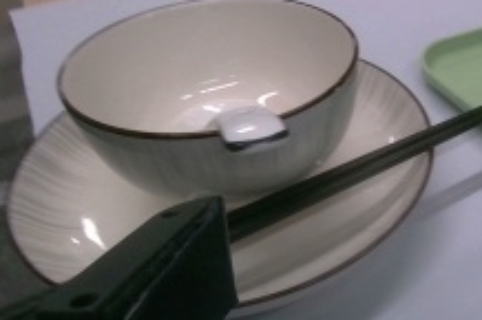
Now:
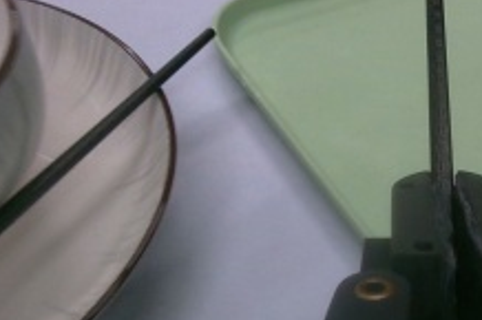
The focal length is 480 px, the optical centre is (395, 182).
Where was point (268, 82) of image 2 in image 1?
[469, 97]
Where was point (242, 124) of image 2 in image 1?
hidden
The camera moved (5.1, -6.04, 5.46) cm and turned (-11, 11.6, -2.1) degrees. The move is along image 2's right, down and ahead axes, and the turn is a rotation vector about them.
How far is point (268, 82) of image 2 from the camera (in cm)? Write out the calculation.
Match in image 1: (469, 97)
Lens distortion: small
With the camera's turn undone = (469, 97) rotated by (11, -11.6, 2.1) degrees = (377, 0)
Shift in x = 377 - 268 = 109 px
Pixels from centre = 377 - 395 = -18 px
Depth = (focal length * move right - pixels from centre * move ahead) / shift = (480 * 5.1 - (-18) * 5.46) / 109 = (2448 - (-98.28)) / 109 = 2546.28 / 109 = 23.4 cm
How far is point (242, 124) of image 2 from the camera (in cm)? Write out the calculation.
Match in image 1: hidden, so can't triangulate
Depth ≈ 21.9 cm
